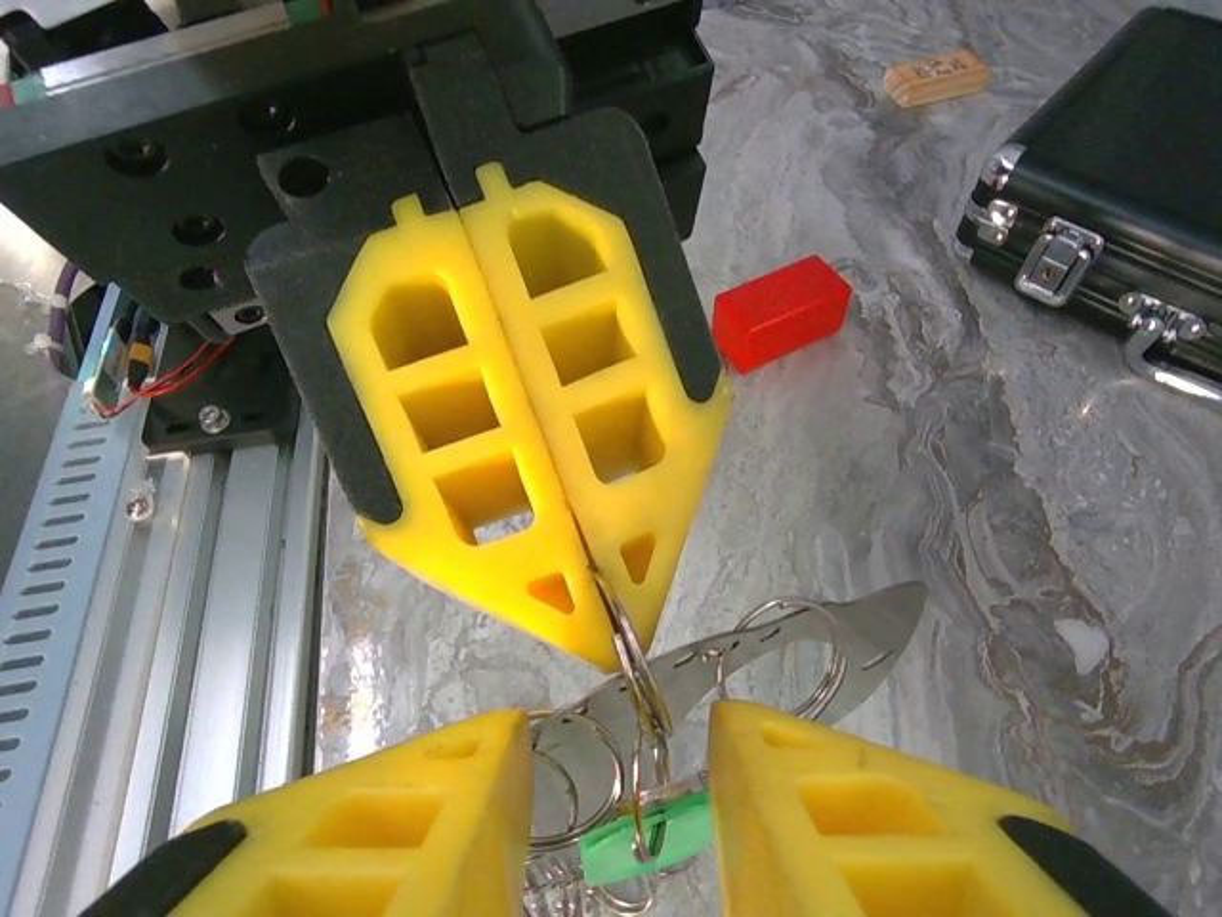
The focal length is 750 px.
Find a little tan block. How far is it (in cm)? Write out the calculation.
Location: (936, 77)
Opposite edges: (885, 91), (987, 67)
Size in pixels = √((987 − 885)² + (91 − 67)²) = 105 px
Physical size ≈ 6.8 cm
Distance = focal length × physical size ÷ size in pixels = 750 × 6.8 ÷ 105 = 48.6 cm
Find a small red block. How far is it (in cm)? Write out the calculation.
Location: (781, 312)
Opposite edges: (766, 275), (798, 348)
Size in pixels = √((798 − 766)² + (348 − 275)²) = 80 px
Physical size ≈ 3.9 cm
Distance = focal length × physical size ÷ size in pixels = 750 × 3.9 ÷ 80 = 36.6 cm
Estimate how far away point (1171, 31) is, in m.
0.402
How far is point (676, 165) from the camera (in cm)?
14.2
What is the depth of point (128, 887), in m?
0.057
